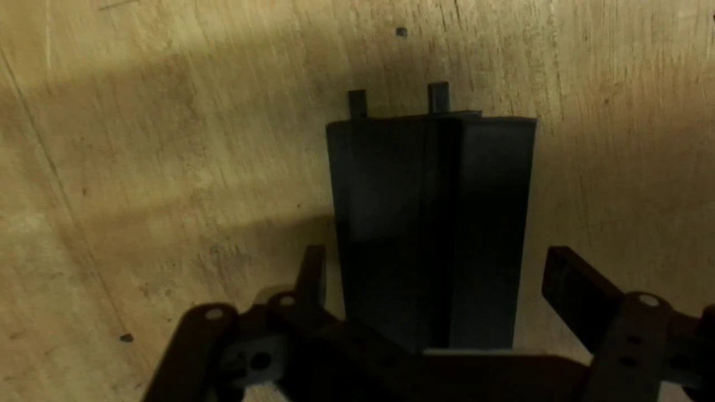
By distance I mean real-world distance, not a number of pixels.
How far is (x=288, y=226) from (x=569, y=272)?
0.390 ft

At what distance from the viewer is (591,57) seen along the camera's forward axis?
174 mm

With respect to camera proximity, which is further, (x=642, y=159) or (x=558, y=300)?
(x=642, y=159)

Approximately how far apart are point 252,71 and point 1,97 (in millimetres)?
109

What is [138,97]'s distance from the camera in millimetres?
177

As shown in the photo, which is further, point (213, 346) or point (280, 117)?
point (280, 117)

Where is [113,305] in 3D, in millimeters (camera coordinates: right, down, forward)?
(-123, 51, 204)

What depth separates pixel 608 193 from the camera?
0.190 metres

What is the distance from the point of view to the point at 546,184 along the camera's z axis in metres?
0.188

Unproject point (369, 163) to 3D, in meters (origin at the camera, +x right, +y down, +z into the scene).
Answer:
(0.004, -0.016, 0.164)

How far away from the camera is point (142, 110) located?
0.179 meters

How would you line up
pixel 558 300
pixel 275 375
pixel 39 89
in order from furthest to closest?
pixel 39 89 > pixel 558 300 > pixel 275 375

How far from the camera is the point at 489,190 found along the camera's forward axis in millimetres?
152

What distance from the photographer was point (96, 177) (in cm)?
18.7

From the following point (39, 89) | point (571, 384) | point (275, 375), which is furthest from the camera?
point (39, 89)

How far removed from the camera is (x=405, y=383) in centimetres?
7.7

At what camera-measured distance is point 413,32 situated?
0.560 ft

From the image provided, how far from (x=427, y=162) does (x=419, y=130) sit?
0.012 m

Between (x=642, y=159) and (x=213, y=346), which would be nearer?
(x=213, y=346)

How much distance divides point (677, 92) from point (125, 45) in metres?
0.236

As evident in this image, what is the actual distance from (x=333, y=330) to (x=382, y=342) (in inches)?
0.46

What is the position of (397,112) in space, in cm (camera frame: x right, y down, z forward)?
(1.7, -4.0, 17.9)

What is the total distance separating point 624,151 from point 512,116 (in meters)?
0.059
